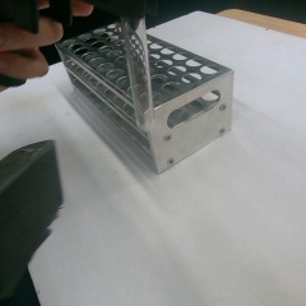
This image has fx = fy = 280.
Looking at this photo, what's the depth of the spot at pixel (119, 110)?
A. 29.2 cm
B. 7.3 cm
C. 14.6 cm
D. 58.5 cm
Answer: A
For this image, is the spot at pixel (281, 26) less than 100 cm away from the camera?
A. Yes
B. No
Answer: A
How far into the scene is the spot at pixel (12, 250), counting from the camera?
A. 1.3 cm
B. 2.3 cm
C. 6.8 cm
D. 3.9 cm
Answer: C
From where the camera is, is the spot at pixel (154, 163) the more distant one compared to the spot at pixel (279, 260)?
A. Yes
B. No
Answer: A
What's the distance from my viewpoint to the spot at pixel (151, 267)?
A. 4.9 cm
B. 10.2 cm
C. 43.1 cm
D. 21.0 cm
Answer: D
The spot at pixel (111, 268) is how far from the camera?
A. 11.6 cm
B. 21.5 cm
Answer: B
